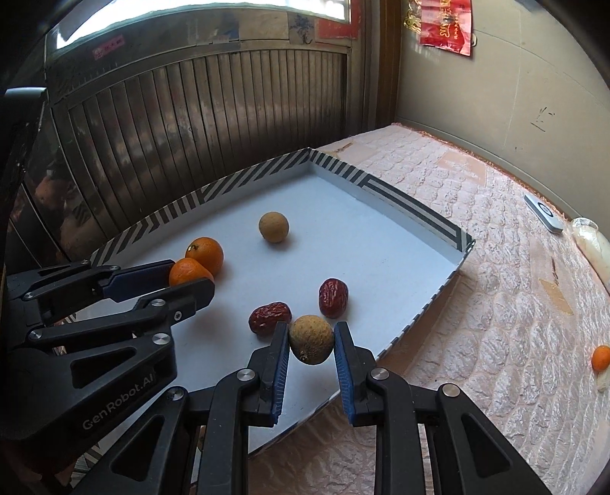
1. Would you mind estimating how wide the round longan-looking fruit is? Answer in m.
~0.026 m
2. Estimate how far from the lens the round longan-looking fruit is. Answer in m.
~0.195 m
